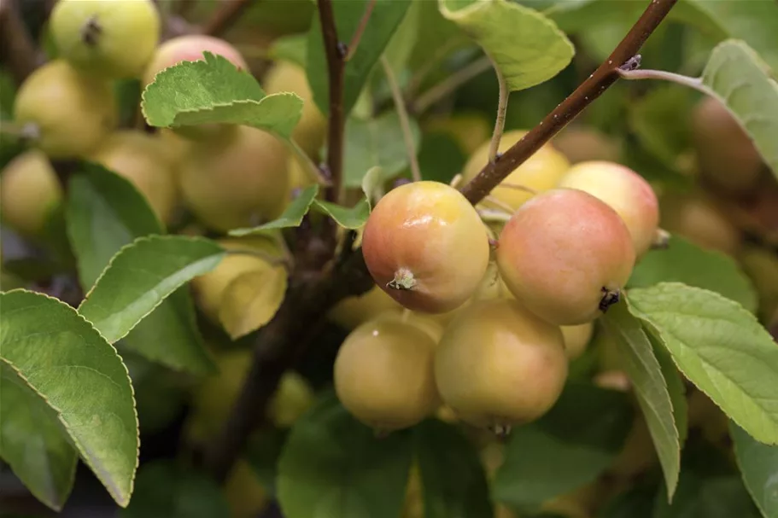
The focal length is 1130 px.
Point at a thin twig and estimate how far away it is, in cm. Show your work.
Location: (402, 119)
Endpoints: (385, 56), (419, 181)
Size in pixels = √((419 − 385)² + (181 − 56)²) = 130 px
True size ≈ 3.7 cm
Distance = focal length × true size ÷ size in pixels = 1130 × 3.7 ÷ 130 = 32.2 cm
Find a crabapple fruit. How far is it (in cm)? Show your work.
Location: (566, 255)
Endpoints: (511, 218), (617, 293)
Size in pixels = √((617 − 511)² + (293 − 218)²) = 130 px
True size ≈ 2.9 cm
Distance = focal length × true size ÷ size in pixels = 1130 × 2.9 ÷ 130 = 25.2 cm
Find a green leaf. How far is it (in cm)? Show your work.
Location: (647, 387)
Endpoints: (618, 304), (671, 498)
Size in pixels = √((671 − 618)² + (498 − 304)²) = 201 px
True size ≈ 4.8 cm
Distance = focal length × true size ÷ size in pixels = 1130 × 4.8 ÷ 201 = 27.0 cm
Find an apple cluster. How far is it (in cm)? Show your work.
Location: (490, 290)
Endpoints: (347, 408), (634, 172)
Size in pixels = √((634 − 347)² + (408 − 172)²) = 372 px
True size ≈ 8.7 cm
Distance = focal length × true size ÷ size in pixels = 1130 × 8.7 ÷ 372 = 26.4 cm
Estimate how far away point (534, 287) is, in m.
0.26
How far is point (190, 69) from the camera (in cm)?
25.6
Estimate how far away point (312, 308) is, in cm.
30.3
